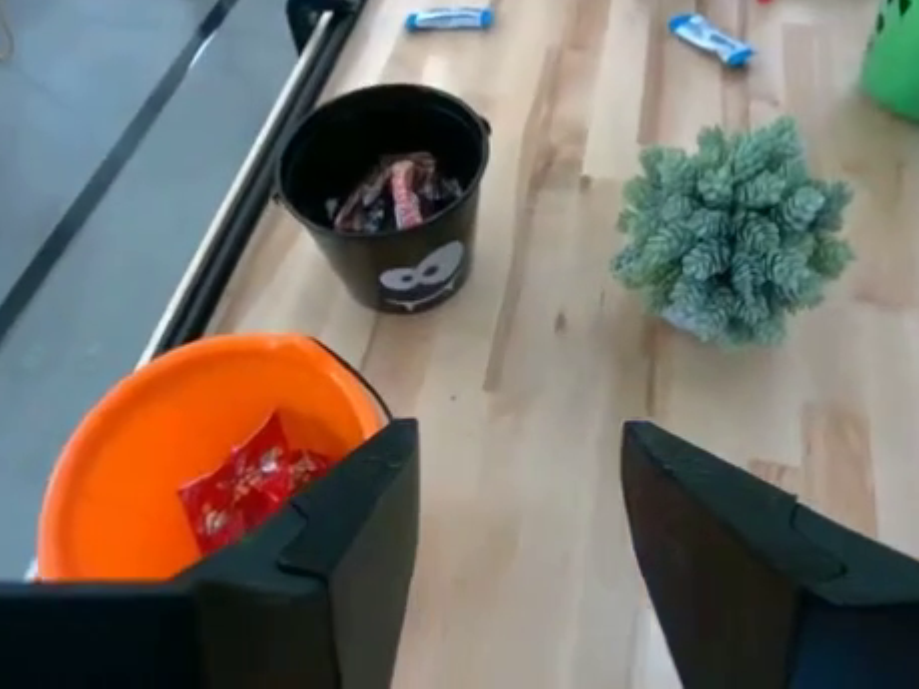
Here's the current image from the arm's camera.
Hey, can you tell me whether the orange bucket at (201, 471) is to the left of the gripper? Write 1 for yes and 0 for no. 1
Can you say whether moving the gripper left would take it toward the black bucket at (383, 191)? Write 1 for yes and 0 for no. 1
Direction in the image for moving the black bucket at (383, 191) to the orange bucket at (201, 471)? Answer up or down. down
